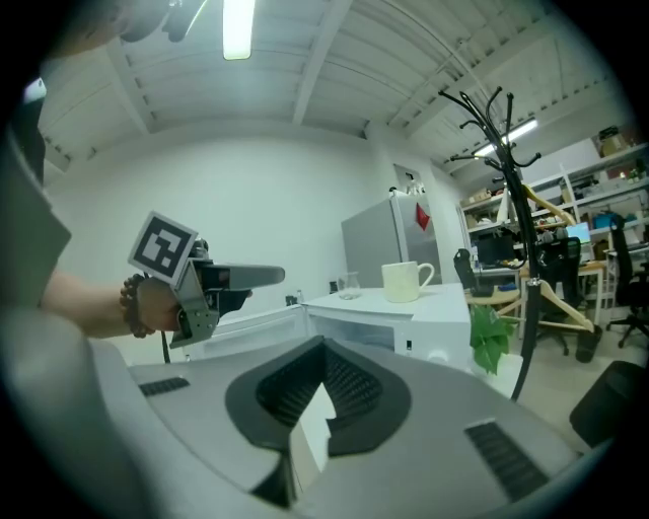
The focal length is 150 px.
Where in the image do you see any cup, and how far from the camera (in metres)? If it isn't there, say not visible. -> <406, 282>, 0.314m
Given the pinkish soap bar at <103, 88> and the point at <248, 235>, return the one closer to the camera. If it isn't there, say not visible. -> not visible
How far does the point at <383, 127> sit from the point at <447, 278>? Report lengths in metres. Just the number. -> 2.100
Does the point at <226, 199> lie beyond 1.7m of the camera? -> no
